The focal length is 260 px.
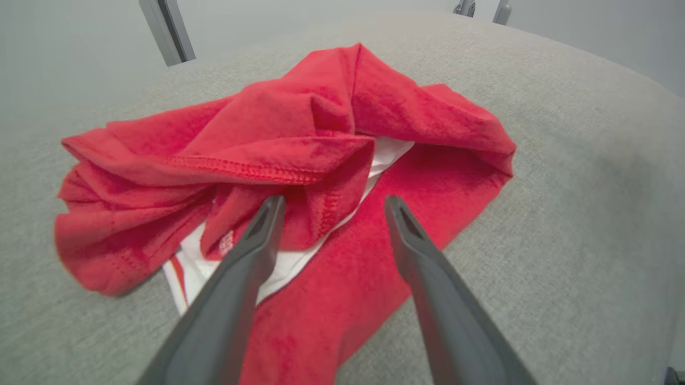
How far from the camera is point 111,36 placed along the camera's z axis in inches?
17.65

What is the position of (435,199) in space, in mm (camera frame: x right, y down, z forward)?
(53, 7, 146)

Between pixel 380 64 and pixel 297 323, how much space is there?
12.2 centimetres

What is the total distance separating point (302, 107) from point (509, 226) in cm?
13.3

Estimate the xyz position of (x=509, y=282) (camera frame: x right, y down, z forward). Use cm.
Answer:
(8.4, 4.7, 12.8)

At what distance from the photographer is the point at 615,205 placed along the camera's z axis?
0.167 metres

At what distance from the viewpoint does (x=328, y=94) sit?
0.344 feet

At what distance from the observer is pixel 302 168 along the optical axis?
0.097 metres

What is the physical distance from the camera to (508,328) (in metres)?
0.115

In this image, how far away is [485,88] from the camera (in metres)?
0.242

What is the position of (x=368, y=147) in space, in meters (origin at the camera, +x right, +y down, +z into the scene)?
(0.011, -0.016, 0.104)

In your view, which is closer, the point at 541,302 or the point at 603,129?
the point at 541,302

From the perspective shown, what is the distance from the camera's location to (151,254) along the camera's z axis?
0.376 ft

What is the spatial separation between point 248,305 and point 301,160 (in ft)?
0.165

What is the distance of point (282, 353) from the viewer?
0.311 ft

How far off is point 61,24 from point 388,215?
2.078 feet

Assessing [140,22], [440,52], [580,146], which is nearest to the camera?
[580,146]

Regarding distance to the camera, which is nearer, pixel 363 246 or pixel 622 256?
pixel 363 246

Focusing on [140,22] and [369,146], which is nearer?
[369,146]

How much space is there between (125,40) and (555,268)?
0.692 metres

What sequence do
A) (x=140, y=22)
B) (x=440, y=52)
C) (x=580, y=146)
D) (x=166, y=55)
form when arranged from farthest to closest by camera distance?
1. (x=166, y=55)
2. (x=140, y=22)
3. (x=440, y=52)
4. (x=580, y=146)

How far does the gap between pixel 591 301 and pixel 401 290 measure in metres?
0.101

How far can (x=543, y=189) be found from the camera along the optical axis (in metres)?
0.168
